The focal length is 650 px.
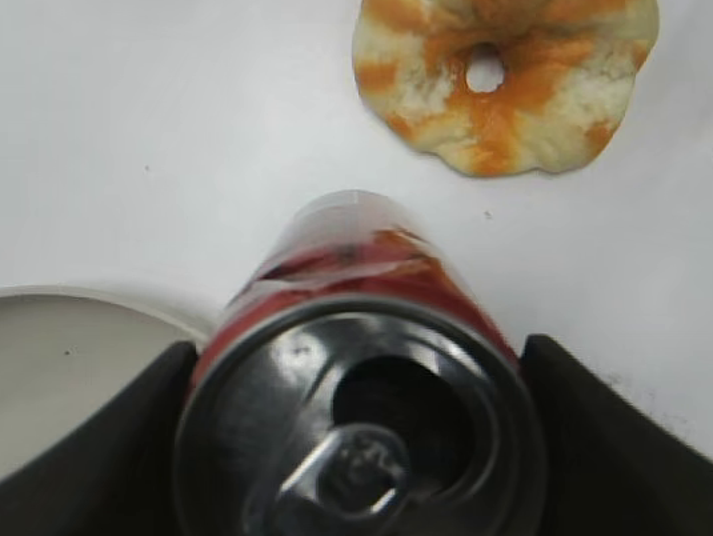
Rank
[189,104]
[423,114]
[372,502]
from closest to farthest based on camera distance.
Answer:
[372,502]
[423,114]
[189,104]

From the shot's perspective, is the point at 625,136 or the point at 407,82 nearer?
the point at 407,82

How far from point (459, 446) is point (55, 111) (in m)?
0.23

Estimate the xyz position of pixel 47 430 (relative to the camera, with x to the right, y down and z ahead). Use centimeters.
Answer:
(-12.1, 6.3, 26.1)

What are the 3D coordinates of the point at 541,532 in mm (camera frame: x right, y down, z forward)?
(29, 42, 104)

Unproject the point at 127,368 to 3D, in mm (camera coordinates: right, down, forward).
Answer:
(-88, 39, 255)

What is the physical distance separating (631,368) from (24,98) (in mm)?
255

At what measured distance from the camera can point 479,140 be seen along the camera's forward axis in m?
0.24

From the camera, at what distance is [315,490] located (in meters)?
0.08

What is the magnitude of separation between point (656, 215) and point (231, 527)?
21.5 centimetres

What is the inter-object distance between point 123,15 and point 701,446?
27.6 cm

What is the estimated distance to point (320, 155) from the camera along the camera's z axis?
0.25 metres

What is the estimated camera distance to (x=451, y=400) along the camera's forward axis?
8.8cm

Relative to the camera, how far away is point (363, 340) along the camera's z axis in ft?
0.28

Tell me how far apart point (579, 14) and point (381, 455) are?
17.7cm

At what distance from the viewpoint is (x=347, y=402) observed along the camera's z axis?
0.09 metres

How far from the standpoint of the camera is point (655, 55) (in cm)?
24.5

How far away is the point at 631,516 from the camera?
0.07m

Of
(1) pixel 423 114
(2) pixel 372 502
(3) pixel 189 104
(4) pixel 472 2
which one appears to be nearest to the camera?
(2) pixel 372 502

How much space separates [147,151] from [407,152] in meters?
0.10

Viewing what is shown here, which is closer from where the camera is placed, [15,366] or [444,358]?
[444,358]

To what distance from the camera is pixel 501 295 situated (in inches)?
9.94

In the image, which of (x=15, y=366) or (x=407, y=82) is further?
(x=15, y=366)
